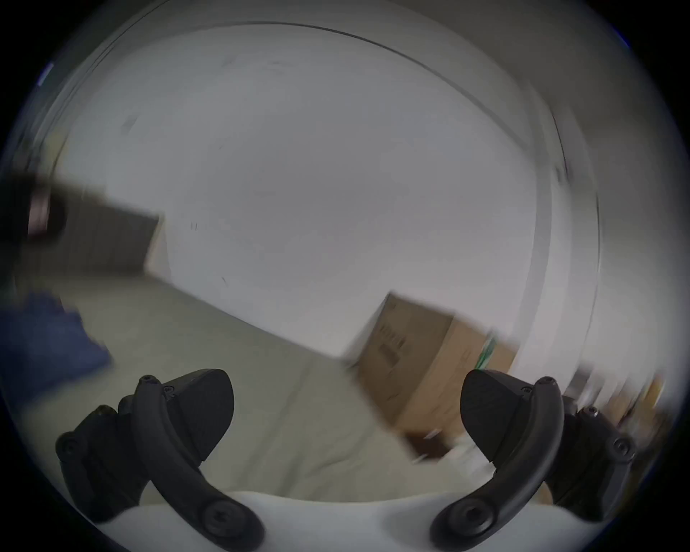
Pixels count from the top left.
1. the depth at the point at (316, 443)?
0.432 m
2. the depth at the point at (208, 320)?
0.827 m
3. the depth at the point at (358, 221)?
1.168 m
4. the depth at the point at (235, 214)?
1.040 m
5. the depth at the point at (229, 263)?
1.045 m
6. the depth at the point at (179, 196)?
0.947 m
